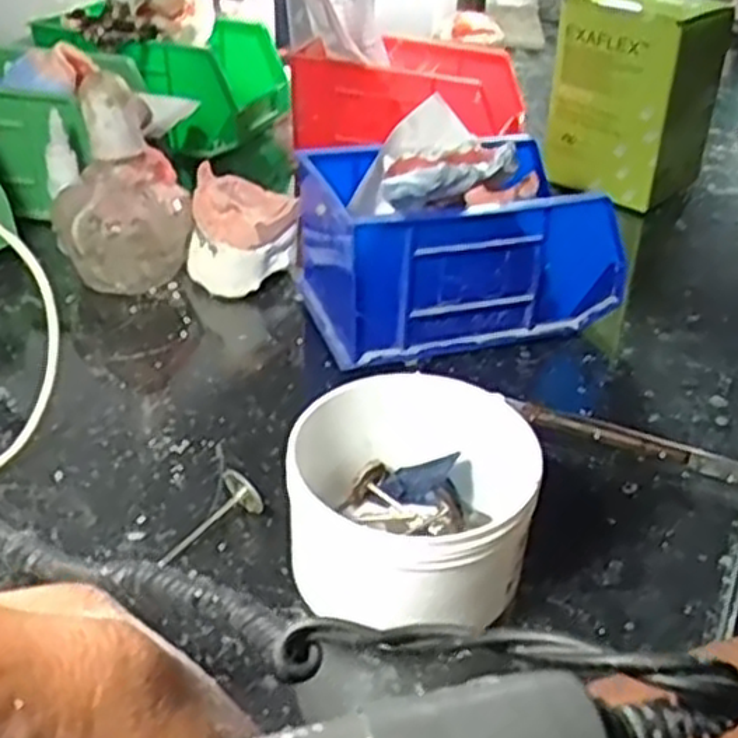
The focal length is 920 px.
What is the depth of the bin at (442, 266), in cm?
53.7
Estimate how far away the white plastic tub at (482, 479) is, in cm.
35.5
